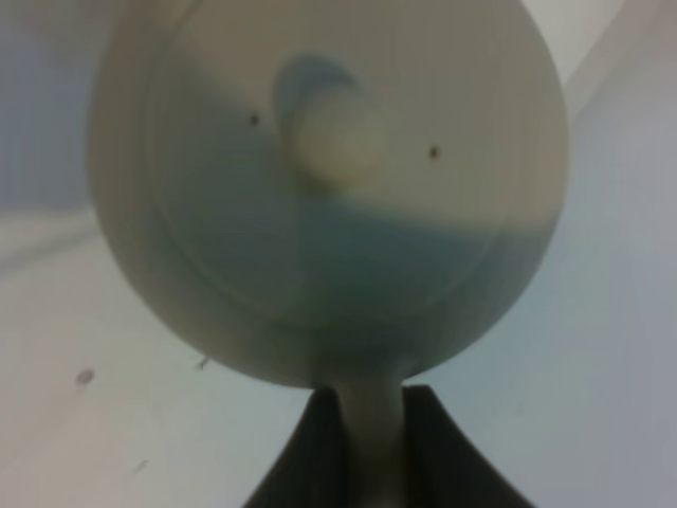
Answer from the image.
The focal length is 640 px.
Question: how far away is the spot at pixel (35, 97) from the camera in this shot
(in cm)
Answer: 16.0 cm

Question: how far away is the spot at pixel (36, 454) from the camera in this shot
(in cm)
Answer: 26.4 cm

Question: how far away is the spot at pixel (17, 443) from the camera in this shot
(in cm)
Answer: 25.1 cm

